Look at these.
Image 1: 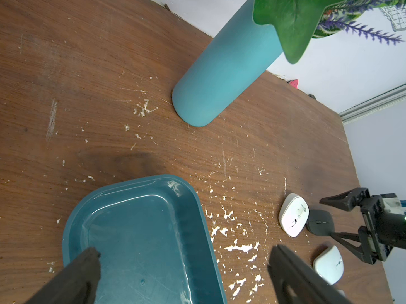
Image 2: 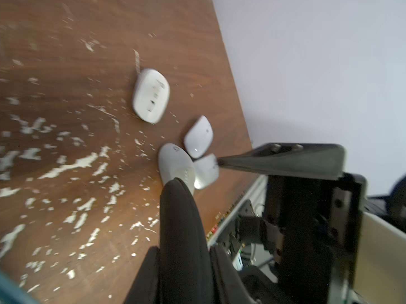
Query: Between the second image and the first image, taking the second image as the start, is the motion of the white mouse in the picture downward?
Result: Yes
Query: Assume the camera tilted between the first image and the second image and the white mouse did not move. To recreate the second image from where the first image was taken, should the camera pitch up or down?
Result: Down
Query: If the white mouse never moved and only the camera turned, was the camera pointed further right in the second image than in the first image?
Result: Yes
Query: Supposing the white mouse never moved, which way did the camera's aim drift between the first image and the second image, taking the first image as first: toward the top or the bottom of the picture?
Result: The bottom
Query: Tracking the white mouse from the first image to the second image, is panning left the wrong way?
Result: No
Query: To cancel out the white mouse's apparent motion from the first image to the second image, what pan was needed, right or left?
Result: Left
